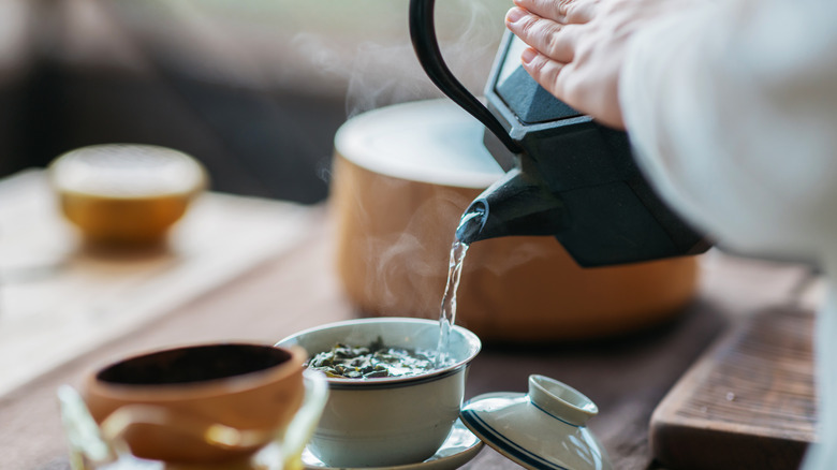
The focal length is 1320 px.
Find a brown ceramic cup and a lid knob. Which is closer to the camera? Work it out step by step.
Brown ceramic cup: at (200, 401), depth ≈ 53.1 cm
Lid knob: at (560, 400), depth ≈ 63.6 cm
Comparison: 53.1 < 63.6
Answer: brown ceramic cup
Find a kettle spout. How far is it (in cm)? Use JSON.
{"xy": [512, 210], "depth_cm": 64.4}
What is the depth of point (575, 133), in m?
0.620
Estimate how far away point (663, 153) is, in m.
0.526
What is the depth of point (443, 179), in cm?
84.5
